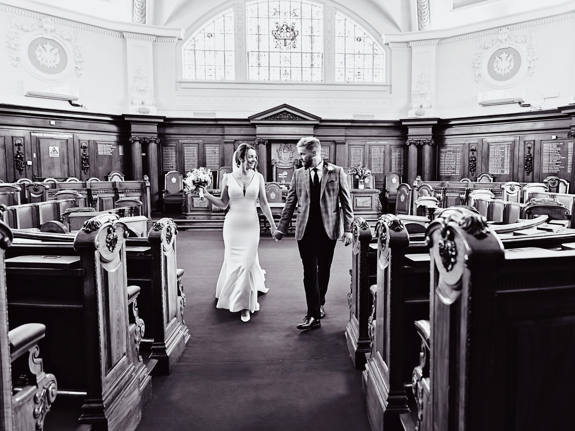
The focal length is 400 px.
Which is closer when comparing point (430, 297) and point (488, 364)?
point (488, 364)

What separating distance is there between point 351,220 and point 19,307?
2.47m

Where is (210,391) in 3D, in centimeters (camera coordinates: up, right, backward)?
(-113, -50, -258)

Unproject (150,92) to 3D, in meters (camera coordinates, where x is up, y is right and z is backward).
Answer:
(3.90, -4.34, -12.72)

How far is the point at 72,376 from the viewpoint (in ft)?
7.25

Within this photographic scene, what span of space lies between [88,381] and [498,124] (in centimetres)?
1286

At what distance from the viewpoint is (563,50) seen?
36.8 feet

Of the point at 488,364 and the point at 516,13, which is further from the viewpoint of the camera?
the point at 516,13

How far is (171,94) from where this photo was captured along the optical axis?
13109mm

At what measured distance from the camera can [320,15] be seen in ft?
45.5

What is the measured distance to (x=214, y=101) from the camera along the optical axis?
13.3 metres

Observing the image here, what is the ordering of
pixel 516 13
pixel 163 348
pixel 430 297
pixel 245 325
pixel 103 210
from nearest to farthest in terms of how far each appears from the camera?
pixel 430 297 → pixel 163 348 → pixel 245 325 → pixel 103 210 → pixel 516 13

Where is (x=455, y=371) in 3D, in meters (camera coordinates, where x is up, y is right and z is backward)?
(-0.52, 0.56, -1.33)

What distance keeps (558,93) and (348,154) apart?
20.1 feet

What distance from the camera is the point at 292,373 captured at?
2.80 meters

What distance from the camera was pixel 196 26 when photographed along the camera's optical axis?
44.0 ft

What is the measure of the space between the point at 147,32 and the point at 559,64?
1223cm

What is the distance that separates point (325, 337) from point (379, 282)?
1.21 meters

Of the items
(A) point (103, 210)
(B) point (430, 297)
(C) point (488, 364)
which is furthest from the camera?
(A) point (103, 210)

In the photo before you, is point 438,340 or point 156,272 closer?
point 438,340

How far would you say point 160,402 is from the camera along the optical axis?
8.06 ft

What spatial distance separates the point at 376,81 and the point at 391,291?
13.0 meters

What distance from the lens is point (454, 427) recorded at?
53.4 inches
